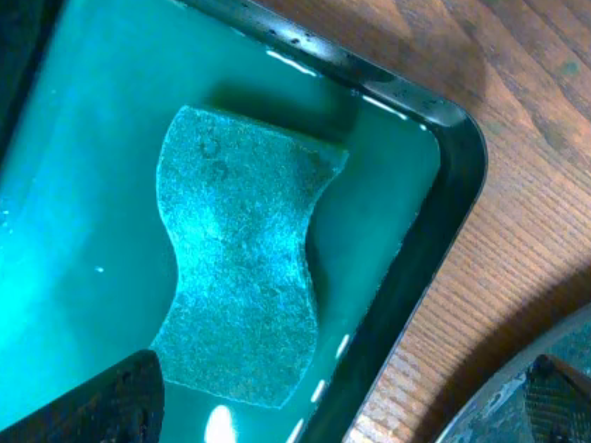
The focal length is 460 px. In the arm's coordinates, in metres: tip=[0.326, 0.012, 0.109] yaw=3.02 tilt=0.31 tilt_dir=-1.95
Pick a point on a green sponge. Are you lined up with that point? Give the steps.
Green sponge: pixel (246, 173)
Going straight down, the gripper lands at: (321, 248)
Gap right in the image ≈ -0.031 m
Gap up in the image ≈ 0.036 m
Image right, in the arm's axes = (cos(yaw), sin(yaw)) = (cos(3.02), sin(3.02)) = (-0.993, 0.121)
Image up, in the arm's axes = (-sin(yaw), cos(yaw)) = (-0.121, -0.993)
Move = gap right × image right + gap up × image up = -0.031 × (-0.993, 0.121) + 0.036 × (-0.121, -0.993) = (0.026, -0.039) m
Target = tip + move = (0.326, 0.012) + (0.026, -0.039) = (0.352, -0.027) m
Distance to move = √(0.026² + (-0.039)²) = 0.047 m
Lined up (within 0.02 m)? 0.047 ≥ 0.02, so no
